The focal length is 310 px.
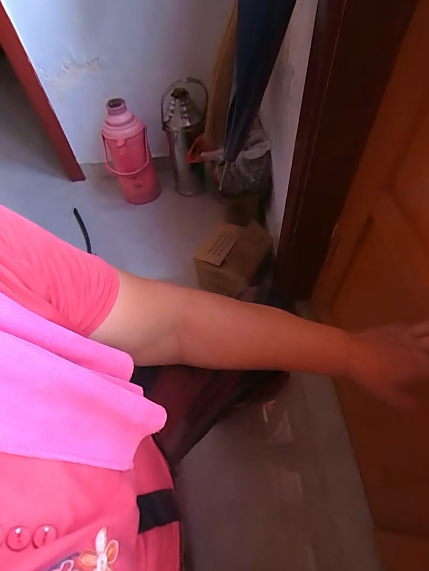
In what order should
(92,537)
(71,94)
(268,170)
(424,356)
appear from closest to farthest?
1. (92,537)
2. (424,356)
3. (268,170)
4. (71,94)

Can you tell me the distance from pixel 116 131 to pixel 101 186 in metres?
0.356

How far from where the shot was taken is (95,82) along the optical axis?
109.7cm

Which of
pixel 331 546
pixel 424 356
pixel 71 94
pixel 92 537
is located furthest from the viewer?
pixel 71 94

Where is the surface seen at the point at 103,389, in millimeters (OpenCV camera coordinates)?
(-79, 74, 219)

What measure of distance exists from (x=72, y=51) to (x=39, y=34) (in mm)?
99

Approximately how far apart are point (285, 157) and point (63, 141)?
936mm

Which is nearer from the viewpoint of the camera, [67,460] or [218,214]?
[67,460]

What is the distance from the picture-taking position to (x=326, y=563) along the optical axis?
67.2 cm

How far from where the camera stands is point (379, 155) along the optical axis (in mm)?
611

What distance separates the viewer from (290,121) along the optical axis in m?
0.784

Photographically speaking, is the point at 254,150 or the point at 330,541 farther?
the point at 254,150

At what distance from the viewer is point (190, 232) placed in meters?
1.274

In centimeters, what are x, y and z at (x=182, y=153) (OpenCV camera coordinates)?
(-11.8, -49.1, 115.7)

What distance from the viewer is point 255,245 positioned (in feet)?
3.222

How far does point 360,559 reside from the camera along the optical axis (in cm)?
65.9

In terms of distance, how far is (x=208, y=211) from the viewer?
1.254 m

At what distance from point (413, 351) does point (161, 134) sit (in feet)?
3.651

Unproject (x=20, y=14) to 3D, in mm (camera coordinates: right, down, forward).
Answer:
(-585, -821, 939)

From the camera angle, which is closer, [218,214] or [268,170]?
[268,170]

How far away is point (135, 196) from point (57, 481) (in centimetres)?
118.0

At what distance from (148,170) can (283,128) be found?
571 mm

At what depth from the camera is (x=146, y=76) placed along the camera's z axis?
1064mm
